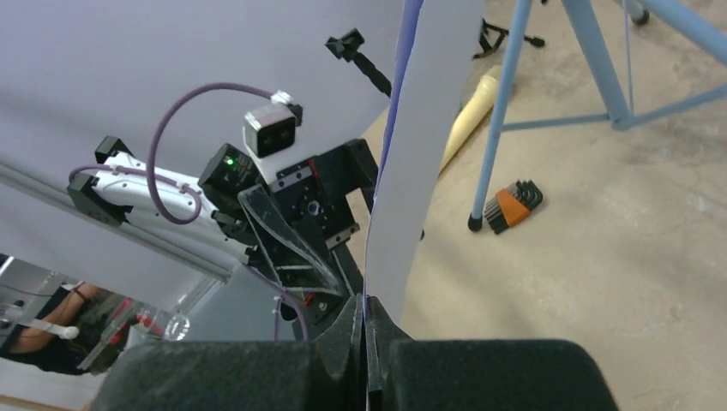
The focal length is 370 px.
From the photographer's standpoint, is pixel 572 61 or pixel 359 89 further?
pixel 359 89

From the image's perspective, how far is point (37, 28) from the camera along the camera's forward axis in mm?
627

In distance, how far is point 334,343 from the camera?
0.282ft

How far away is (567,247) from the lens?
0.42 m

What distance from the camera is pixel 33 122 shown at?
27.16 inches

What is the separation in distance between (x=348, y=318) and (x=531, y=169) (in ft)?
1.56

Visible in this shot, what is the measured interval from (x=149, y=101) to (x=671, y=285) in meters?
0.87

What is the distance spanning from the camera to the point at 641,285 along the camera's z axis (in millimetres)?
359

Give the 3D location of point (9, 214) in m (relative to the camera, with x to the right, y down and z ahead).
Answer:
(-0.806, 0.010, 0.821)

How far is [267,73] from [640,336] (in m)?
0.76

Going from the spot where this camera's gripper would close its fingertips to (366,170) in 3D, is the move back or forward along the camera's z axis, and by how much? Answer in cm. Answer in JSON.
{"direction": "forward", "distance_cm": 23.8}

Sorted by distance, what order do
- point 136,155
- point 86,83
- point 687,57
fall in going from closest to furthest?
point 687,57, point 86,83, point 136,155

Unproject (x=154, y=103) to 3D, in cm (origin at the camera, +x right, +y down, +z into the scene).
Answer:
(-43.0, -21.4, 73.7)

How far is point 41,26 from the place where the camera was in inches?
24.70

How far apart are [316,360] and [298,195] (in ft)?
1.12

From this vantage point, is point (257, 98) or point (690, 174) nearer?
point (690, 174)

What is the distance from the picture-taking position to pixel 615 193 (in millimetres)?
420

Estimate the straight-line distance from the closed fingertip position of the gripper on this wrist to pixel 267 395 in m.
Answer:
0.11

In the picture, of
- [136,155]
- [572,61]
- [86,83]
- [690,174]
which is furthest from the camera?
[136,155]

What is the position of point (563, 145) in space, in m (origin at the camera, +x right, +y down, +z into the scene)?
(0.261, -0.088, 0.498)

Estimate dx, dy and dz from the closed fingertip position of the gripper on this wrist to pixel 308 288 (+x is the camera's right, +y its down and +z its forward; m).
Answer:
(-0.053, 0.034, 0.186)

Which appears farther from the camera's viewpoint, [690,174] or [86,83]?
[86,83]

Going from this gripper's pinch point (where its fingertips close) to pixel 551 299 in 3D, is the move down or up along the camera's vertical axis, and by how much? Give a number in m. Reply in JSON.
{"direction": "down", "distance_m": 0.063}

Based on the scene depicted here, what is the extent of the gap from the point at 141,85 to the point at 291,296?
1.650 ft

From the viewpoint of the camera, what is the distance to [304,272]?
331mm

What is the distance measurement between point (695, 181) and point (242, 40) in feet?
2.46

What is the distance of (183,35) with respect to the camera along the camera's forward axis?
2.285ft
